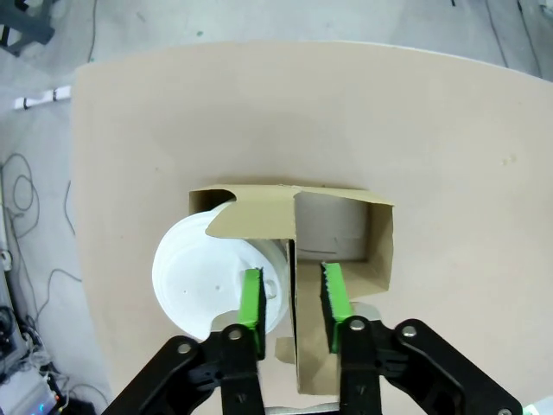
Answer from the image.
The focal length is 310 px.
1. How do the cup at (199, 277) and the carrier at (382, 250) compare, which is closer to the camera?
the cup
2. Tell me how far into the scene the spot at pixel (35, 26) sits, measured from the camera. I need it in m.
1.037 m
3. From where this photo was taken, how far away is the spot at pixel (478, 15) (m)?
1.068 m
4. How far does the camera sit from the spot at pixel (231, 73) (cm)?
33.6 cm
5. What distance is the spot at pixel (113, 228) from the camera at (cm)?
36.4 cm
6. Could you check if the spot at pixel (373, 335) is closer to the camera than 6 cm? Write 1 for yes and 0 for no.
0
